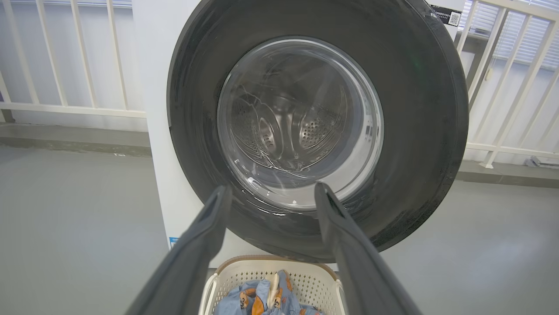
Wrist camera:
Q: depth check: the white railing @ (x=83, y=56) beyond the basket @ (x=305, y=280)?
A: yes
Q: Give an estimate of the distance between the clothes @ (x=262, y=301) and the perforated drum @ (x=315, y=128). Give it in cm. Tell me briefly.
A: Around 36.5 cm.
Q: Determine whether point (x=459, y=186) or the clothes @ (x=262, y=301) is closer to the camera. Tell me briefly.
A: Looks like the clothes @ (x=262, y=301).
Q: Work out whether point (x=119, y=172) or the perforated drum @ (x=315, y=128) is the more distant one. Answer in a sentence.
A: Point (x=119, y=172) is the farther one.
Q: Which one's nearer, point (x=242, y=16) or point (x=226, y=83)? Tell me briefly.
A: Point (x=242, y=16), I think.
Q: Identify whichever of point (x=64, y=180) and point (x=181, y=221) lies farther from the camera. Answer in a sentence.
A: I think point (x=64, y=180).
